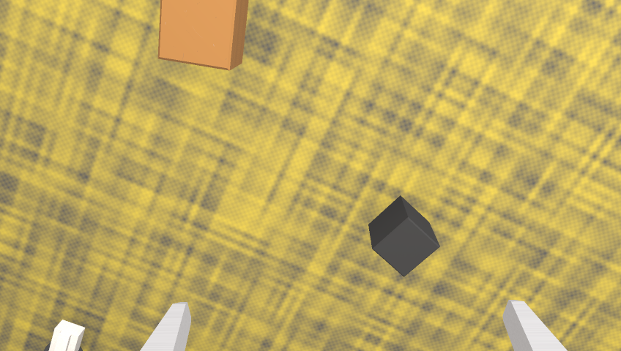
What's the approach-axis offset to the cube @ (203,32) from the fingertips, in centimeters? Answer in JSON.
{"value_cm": 7.4}

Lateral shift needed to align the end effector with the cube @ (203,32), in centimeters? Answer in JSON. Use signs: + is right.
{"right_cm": -4.7}

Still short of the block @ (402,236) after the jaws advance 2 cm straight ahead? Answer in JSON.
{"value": true}

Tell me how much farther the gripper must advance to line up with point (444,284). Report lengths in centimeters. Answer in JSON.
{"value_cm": 6.0}

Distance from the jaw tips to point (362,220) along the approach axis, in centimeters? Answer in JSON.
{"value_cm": 7.1}

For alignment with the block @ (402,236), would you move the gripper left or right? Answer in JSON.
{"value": "right"}

